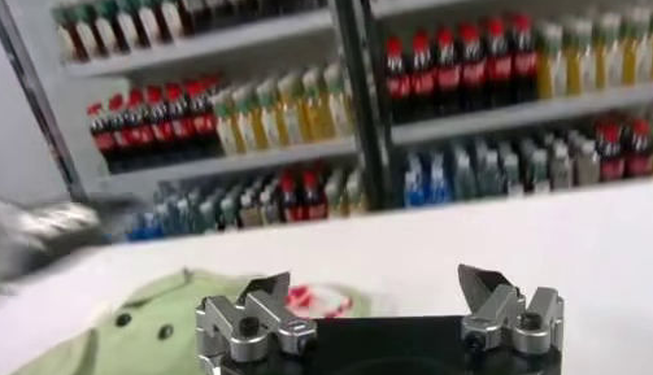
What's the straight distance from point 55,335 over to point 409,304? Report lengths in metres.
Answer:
0.40
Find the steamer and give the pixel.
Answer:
not in this picture
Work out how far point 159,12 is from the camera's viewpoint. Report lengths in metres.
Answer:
1.37
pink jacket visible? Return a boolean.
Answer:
false
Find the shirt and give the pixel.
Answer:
129,350
